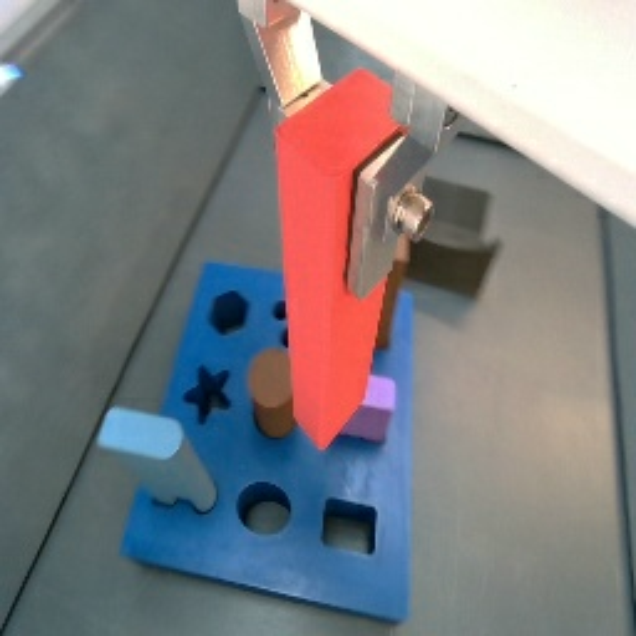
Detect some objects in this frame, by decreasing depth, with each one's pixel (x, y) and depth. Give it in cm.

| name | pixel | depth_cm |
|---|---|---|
| blue board with holes | [289, 517] | 36.3 |
| purple block | [371, 421] | 32.0 |
| brown cylinder | [269, 381] | 31.4 |
| brown block | [401, 262] | 29.9 |
| light blue block | [155, 448] | 23.9 |

